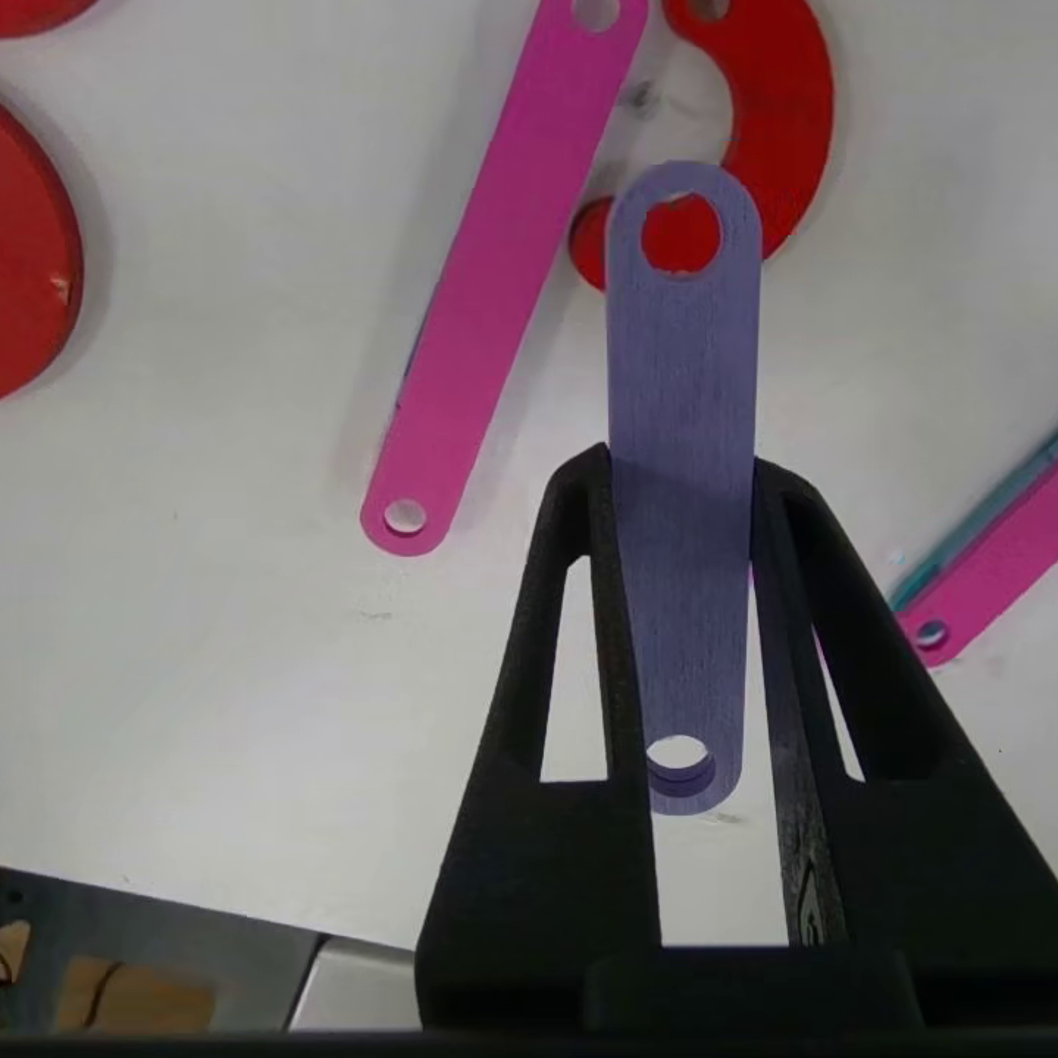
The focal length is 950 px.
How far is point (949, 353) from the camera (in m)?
0.224
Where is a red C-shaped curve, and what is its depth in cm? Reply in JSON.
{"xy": [776, 90], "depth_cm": 19.3}
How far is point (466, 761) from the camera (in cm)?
25.6
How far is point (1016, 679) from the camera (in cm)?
26.4
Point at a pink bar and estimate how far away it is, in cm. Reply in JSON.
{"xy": [573, 63], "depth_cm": 18.1}
